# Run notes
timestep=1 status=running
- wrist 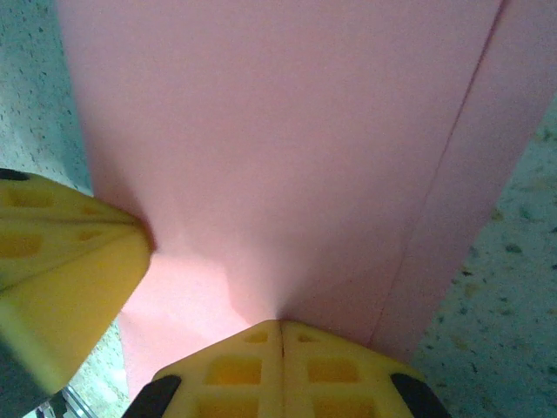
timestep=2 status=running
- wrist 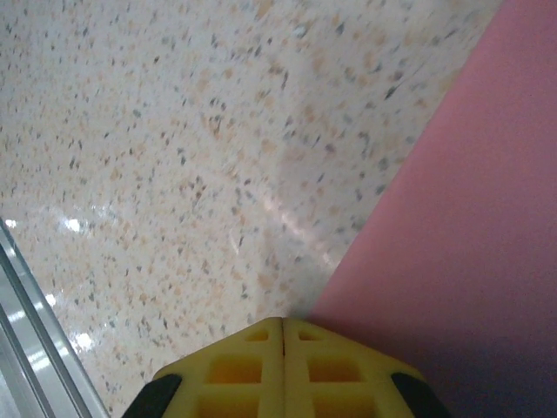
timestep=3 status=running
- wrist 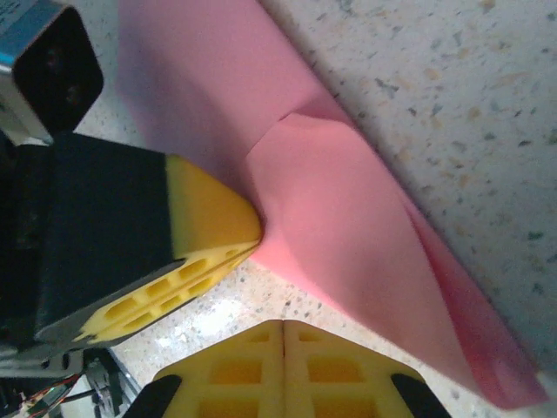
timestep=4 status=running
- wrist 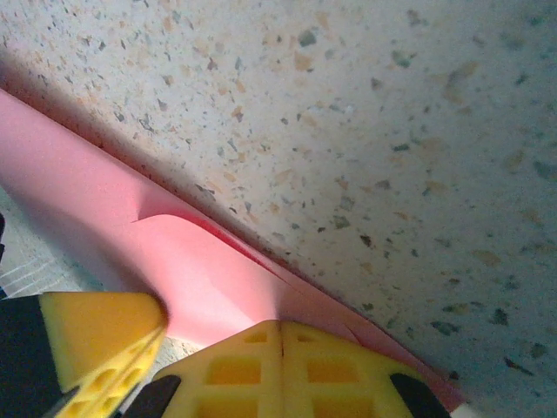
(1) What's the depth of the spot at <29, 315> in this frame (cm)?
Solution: 11.3 cm
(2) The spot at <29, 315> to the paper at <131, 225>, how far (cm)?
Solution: 4.4 cm
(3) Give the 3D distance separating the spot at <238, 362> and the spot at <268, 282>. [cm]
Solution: 2.0 cm
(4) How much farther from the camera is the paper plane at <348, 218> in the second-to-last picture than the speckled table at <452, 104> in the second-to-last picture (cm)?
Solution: 2.6 cm
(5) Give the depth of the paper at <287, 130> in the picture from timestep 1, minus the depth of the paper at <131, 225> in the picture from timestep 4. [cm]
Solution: -4.8 cm
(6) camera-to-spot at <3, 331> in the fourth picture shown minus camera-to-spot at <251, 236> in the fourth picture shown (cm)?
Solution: 2.8 cm
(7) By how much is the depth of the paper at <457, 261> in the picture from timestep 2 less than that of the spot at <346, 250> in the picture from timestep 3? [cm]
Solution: 3.3 cm
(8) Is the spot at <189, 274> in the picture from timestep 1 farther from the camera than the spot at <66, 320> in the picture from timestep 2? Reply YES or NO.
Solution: NO
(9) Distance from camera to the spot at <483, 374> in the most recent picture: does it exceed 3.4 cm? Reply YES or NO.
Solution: YES
